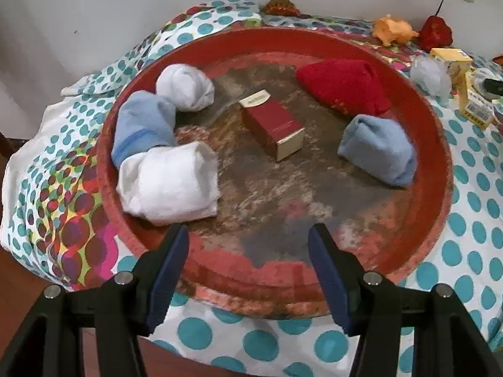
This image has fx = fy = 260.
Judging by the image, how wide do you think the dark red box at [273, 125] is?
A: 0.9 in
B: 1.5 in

B: 1.5 in

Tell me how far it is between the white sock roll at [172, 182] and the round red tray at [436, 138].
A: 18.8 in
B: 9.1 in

B: 9.1 in

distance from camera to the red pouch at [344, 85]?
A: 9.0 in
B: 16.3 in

A: 9.0 in

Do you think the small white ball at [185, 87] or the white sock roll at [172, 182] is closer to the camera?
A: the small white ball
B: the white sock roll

B: the white sock roll

